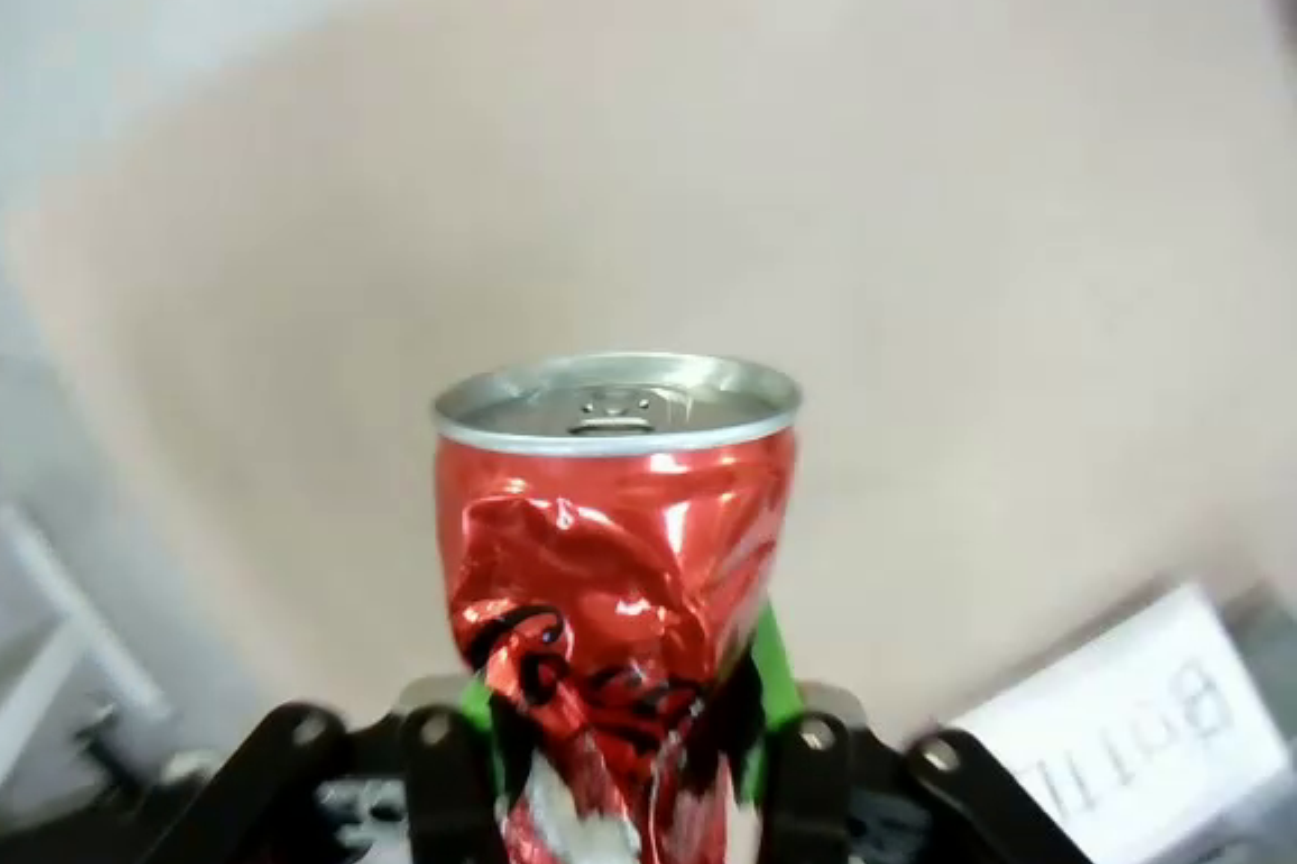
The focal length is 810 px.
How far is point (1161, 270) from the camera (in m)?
0.221
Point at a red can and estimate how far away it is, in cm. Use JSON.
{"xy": [611, 488], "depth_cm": 11.0}
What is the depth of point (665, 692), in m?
0.116
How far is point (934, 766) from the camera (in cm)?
10.1
